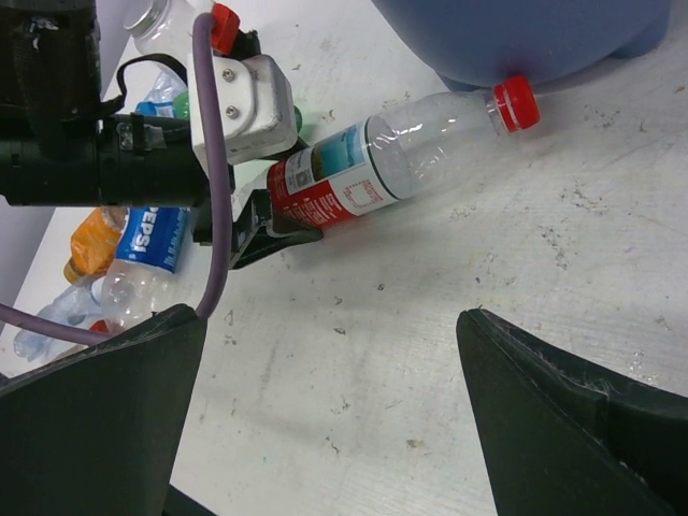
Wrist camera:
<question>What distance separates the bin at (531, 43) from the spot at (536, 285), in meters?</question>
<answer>0.140 m.</answer>
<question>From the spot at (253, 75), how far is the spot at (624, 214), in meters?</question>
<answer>0.217 m.</answer>
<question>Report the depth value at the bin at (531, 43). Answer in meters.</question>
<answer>0.265 m.</answer>
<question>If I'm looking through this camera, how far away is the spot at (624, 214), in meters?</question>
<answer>0.267 m.</answer>
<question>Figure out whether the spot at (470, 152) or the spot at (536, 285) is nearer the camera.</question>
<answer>The spot at (536, 285).</answer>
